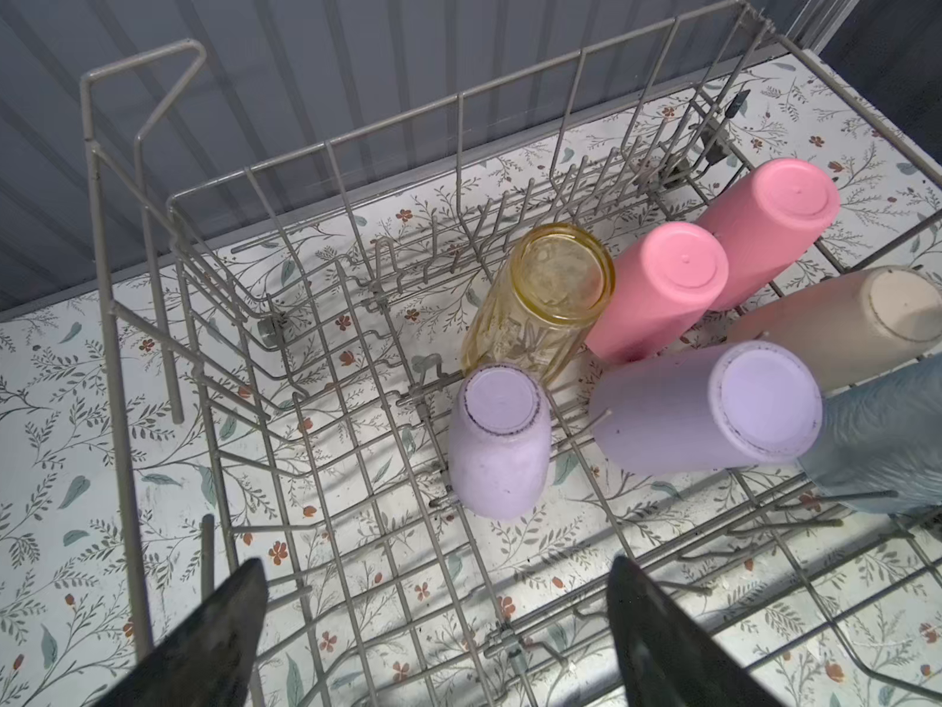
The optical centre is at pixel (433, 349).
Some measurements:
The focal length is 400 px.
what's the x/y/z offset of the blue tumbler from the fingertips in inches? camera axes: x right, y up, z backward
(11.5, -0.4, -6.1)
